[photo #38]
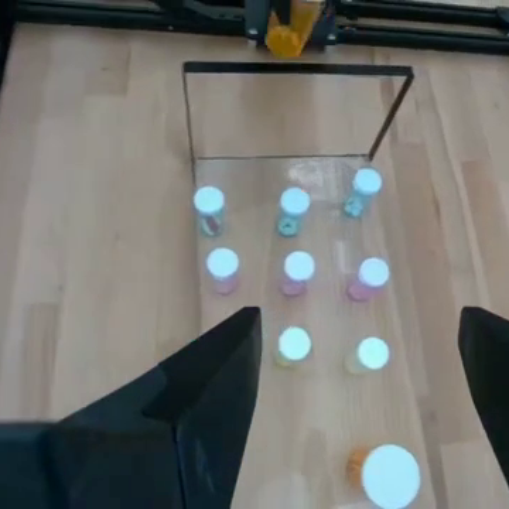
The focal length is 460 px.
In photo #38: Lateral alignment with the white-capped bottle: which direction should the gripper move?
Right.
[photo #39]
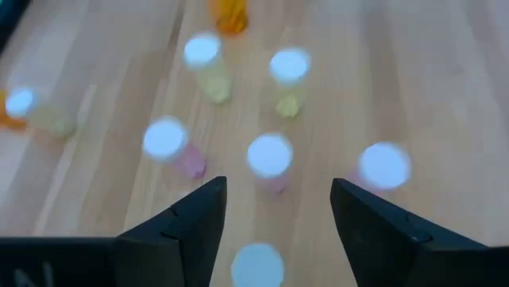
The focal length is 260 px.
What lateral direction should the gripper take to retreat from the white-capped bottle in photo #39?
Right.
